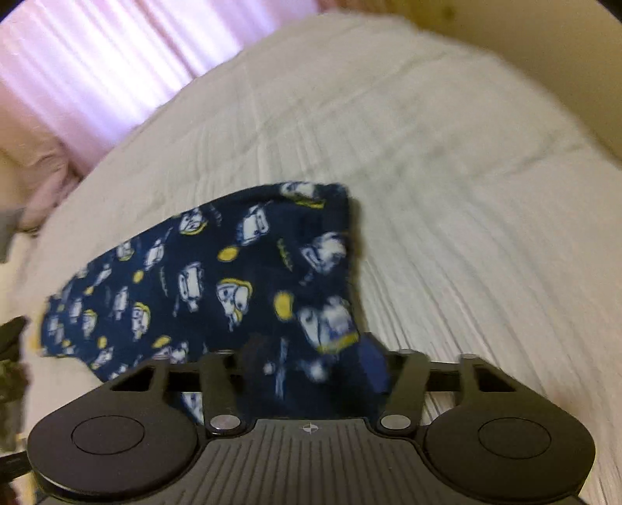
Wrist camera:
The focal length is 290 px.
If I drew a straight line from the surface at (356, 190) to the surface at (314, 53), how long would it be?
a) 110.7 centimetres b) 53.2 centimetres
b
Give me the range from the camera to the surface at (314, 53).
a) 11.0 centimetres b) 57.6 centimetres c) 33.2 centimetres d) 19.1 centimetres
b
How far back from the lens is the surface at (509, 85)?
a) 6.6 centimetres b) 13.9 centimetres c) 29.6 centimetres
c
